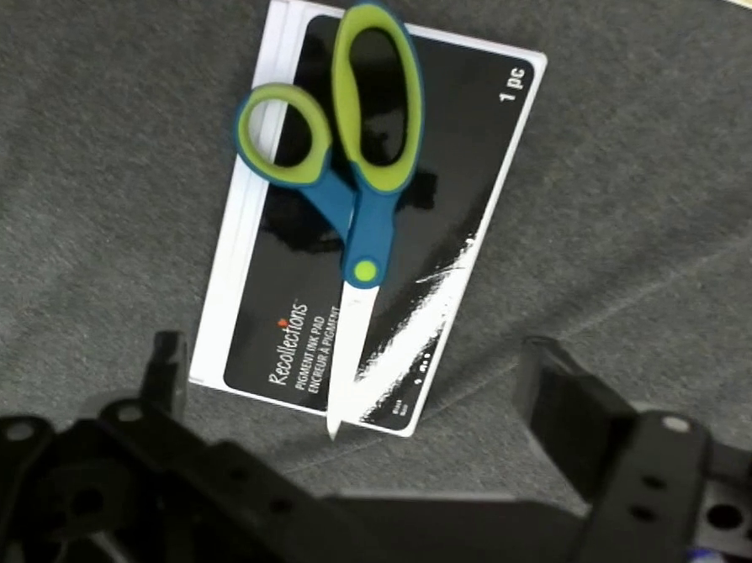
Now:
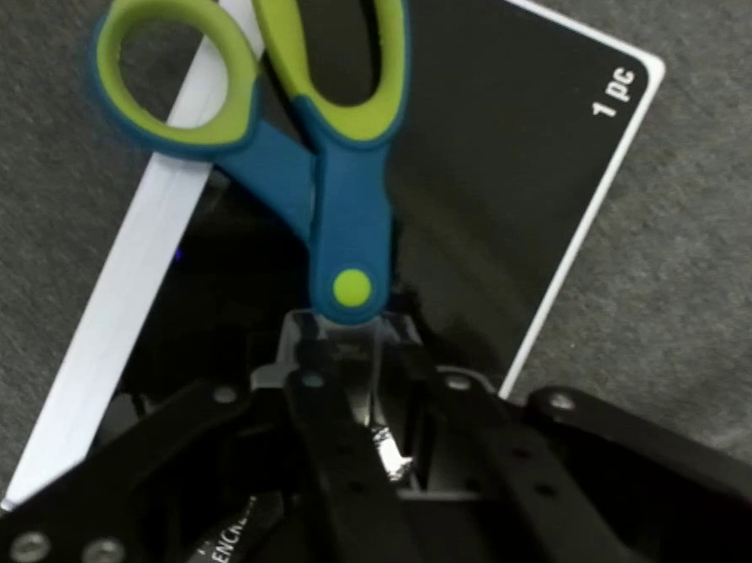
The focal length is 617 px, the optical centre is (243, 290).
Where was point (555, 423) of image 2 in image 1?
on the gripper
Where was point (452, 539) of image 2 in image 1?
on the gripper
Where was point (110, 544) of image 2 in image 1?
on the gripper
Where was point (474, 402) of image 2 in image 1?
on the gripper
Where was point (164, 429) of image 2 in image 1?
on the gripper
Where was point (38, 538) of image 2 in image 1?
on the gripper
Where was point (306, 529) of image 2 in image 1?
on the gripper
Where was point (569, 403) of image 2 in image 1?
on the gripper
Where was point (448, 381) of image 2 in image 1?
on the gripper
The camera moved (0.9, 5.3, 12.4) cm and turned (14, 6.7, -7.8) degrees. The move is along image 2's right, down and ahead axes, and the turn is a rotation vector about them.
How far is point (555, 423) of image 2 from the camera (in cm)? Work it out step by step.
Same point in image 1: it moves with the camera, so can't triangulate
Depth ≈ 11.5 cm
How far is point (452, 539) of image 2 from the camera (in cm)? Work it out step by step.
Same point in image 1: it moves with the camera, so can't triangulate
Depth ≈ 8.7 cm
